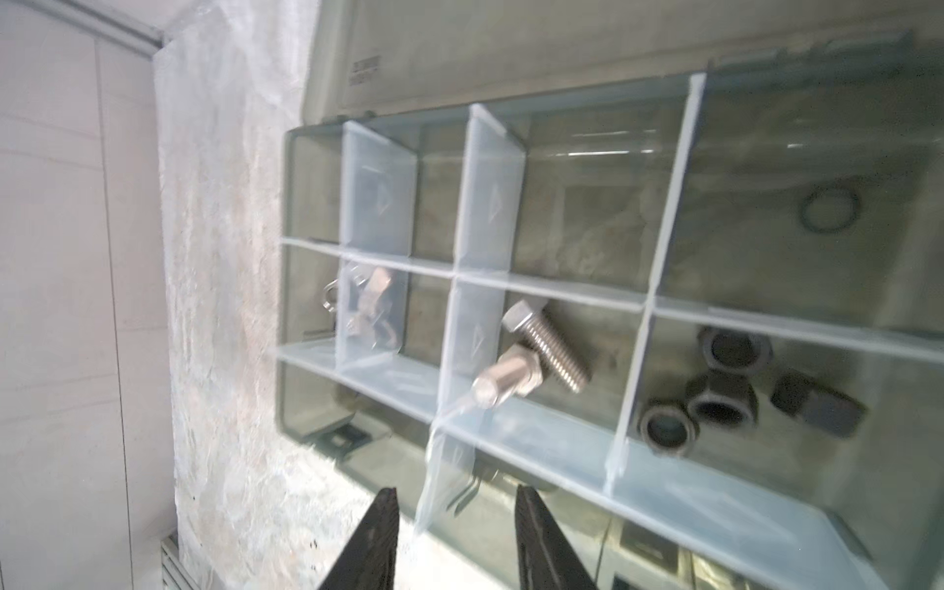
- Which direction should a lid resting on the silver bolt at pixel (522, 320) be shifted in the image to cover the black hex nut at pixel (811, 402) instead, left or right?
= right
- To check whether a tray fits between them, you run a ruler from the silver bolt at pixel (522, 320) toward the black hex nut at pixel (811, 402). Which way in the picture does it point, left or right?
= right
